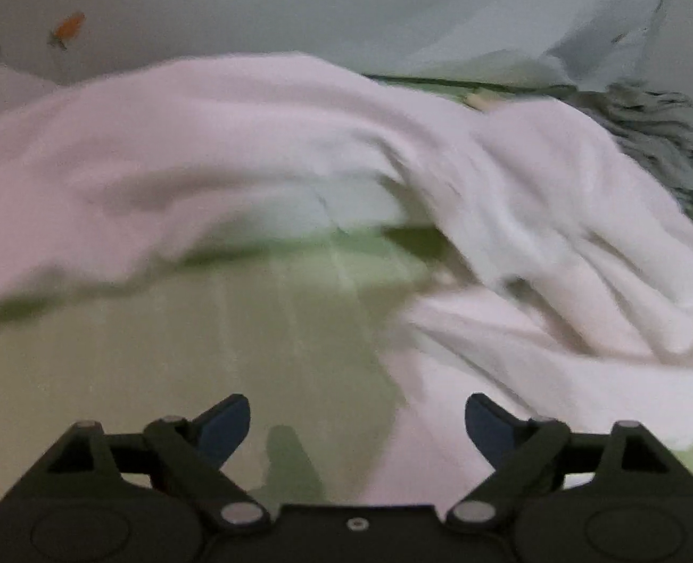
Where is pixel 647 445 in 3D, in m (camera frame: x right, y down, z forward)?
(0.069, 0.037, 0.066)

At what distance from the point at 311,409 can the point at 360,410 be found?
0.093 feet

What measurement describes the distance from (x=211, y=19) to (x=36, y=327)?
1.160 ft

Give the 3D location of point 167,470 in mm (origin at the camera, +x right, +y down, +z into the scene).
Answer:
(-37, 38, 68)

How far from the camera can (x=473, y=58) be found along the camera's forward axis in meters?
0.48

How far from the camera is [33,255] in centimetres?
21.3

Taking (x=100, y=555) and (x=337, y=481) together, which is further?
(x=337, y=481)

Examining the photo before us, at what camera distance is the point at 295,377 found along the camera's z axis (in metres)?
0.23

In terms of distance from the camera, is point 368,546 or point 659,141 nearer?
point 368,546

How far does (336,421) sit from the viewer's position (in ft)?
0.70

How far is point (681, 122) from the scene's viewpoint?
32.3cm

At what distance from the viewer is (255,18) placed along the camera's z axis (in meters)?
0.36

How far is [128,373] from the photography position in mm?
194

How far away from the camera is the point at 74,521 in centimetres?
4.3

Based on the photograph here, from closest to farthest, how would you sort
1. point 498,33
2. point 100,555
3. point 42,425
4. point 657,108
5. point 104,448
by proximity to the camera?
point 100,555, point 104,448, point 42,425, point 657,108, point 498,33

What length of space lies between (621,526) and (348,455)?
0.18m

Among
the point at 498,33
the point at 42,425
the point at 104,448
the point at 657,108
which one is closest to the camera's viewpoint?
the point at 104,448

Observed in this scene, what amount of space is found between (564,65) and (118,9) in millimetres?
653

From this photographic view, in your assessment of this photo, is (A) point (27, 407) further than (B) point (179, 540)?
Yes

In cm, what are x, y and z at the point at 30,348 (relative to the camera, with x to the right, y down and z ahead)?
(-20.0, 3.9, 18.8)

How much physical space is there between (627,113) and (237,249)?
1.520 ft

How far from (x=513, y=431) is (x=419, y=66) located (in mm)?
510

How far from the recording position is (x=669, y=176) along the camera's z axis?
33.5cm
